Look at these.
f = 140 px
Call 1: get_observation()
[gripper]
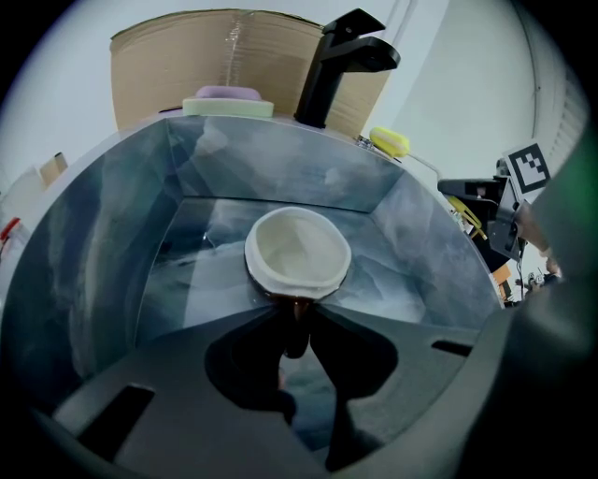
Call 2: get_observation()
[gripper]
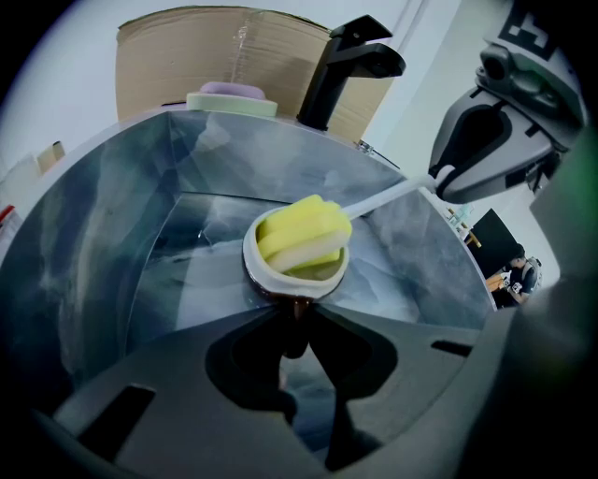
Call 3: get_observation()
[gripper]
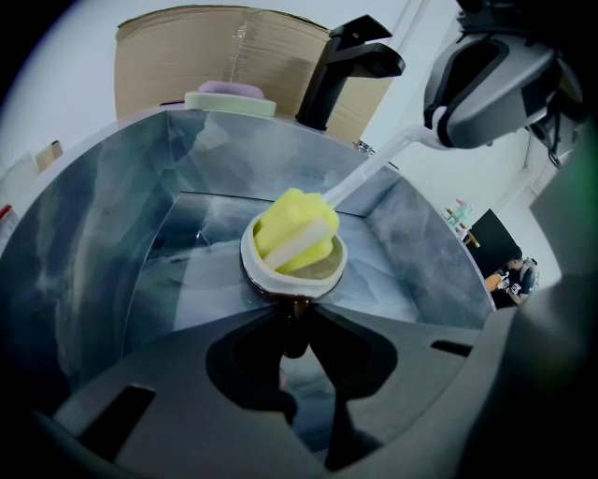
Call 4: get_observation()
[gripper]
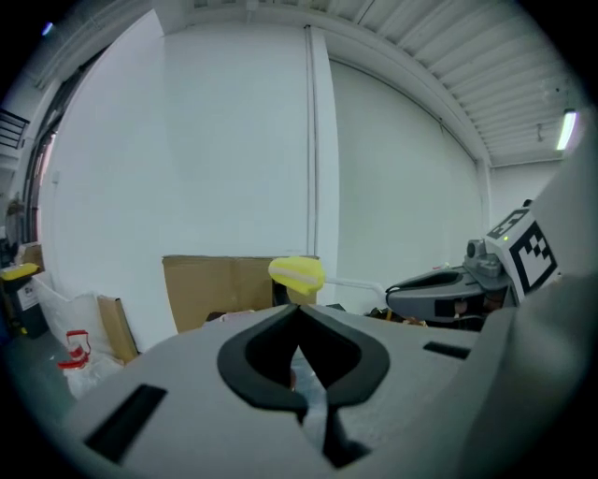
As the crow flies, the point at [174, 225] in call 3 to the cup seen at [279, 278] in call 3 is 7 inches.
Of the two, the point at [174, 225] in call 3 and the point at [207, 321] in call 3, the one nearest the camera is the point at [207, 321] in call 3.
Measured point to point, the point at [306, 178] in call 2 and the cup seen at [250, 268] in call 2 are 7 inches apart.
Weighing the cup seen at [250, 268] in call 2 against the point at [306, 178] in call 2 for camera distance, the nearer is the cup seen at [250, 268] in call 2.
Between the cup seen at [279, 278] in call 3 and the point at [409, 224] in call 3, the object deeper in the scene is the point at [409, 224] in call 3.
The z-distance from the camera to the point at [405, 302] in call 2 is 8 inches.
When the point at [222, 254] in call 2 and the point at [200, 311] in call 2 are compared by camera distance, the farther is the point at [222, 254] in call 2.
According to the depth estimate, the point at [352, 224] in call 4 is 32 inches from the camera.
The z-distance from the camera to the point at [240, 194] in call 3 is 9 inches.
